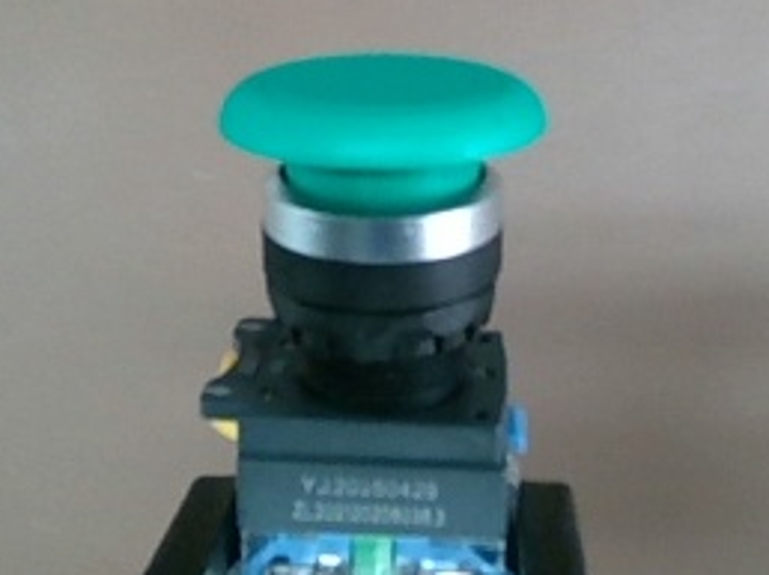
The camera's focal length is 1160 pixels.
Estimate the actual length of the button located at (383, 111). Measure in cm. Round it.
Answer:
4 centimeters
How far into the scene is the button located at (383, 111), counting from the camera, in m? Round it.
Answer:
0.13 meters
